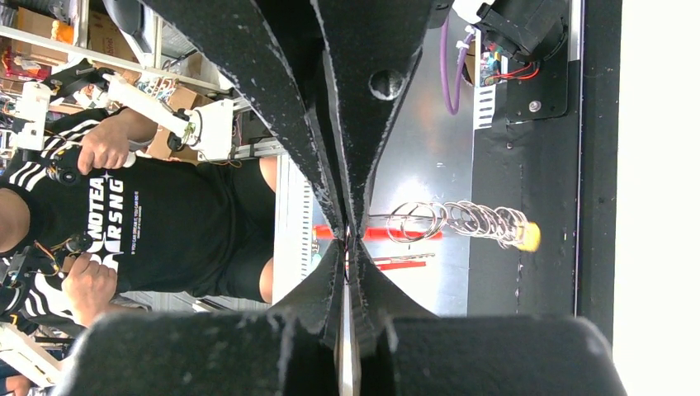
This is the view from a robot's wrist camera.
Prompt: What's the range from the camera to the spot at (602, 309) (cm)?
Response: I'd estimate 39.5cm.

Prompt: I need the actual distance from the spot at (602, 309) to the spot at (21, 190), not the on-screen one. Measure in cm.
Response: About 109.3cm apart.

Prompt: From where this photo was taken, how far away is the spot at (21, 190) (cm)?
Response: Around 78.3cm.

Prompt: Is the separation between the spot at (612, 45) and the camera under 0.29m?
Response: No.

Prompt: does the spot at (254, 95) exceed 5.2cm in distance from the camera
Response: Yes.

